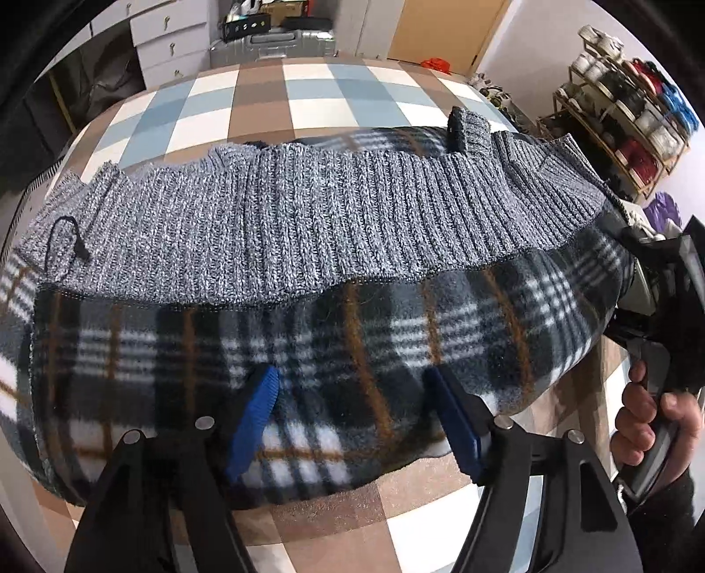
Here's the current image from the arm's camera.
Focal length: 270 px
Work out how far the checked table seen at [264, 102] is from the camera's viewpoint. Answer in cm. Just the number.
25.2
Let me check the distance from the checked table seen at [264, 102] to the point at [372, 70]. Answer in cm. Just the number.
20.0
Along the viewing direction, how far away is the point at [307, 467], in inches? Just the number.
4.1
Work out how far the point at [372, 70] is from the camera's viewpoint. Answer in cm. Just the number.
32.2
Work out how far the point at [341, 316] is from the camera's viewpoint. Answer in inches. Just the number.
4.9
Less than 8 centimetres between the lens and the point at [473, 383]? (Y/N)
N
